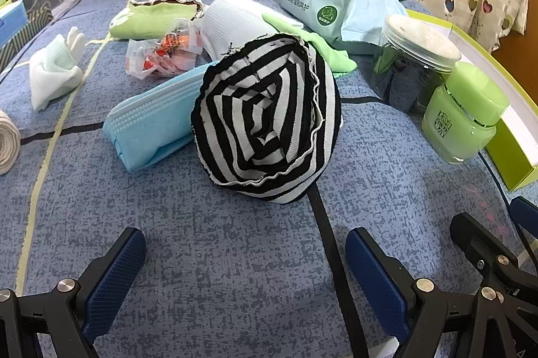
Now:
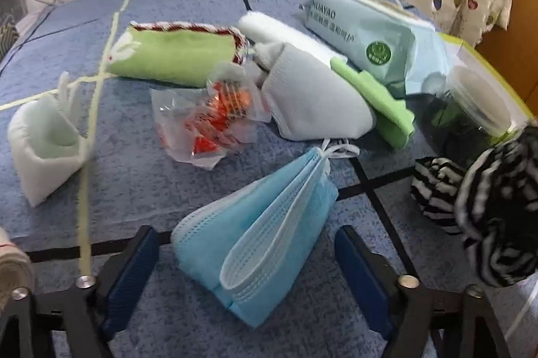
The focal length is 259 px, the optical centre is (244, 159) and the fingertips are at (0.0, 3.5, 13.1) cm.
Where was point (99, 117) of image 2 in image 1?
[96, 62]
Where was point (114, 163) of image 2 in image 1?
[95, 85]
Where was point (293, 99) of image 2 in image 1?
[218, 36]
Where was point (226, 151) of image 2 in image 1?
[163, 70]
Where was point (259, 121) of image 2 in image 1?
[193, 53]
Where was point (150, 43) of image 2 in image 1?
[141, 13]
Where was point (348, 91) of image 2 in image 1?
[265, 29]
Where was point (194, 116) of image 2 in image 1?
[150, 51]
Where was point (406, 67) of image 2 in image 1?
[343, 20]
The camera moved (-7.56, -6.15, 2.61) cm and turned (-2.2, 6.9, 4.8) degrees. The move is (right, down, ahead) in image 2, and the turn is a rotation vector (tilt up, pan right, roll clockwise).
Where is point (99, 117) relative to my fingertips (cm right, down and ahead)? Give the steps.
Match in image 1: (96, 62)
Lens distortion: too large to triangulate
Depth by eye ≈ 16.7 cm
Right of the camera ≈ -10.7 cm
Down from the camera ≈ -3.1 cm
From the fingertips = (right, down, depth) − fingertips = (-10.7, -3.1, 16.7) − (0.0, 3.5, 13.1) = (-10.7, -6.6, 3.6) cm
Between the fingers? no
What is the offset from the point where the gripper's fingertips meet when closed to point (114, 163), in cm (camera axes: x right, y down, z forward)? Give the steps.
Match in image 1: (95, 85)
Lens distortion: too large to triangulate
Depth by eye ≈ 14.4 cm
Right of the camera ≈ -8.0 cm
Down from the camera ≈ 0.3 cm
From the fingertips = (right, down, depth) − fingertips = (-8.0, 0.3, 14.4) − (0.0, 3.5, 13.1) = (-8.0, -3.2, 1.3) cm
Between the fingers? no
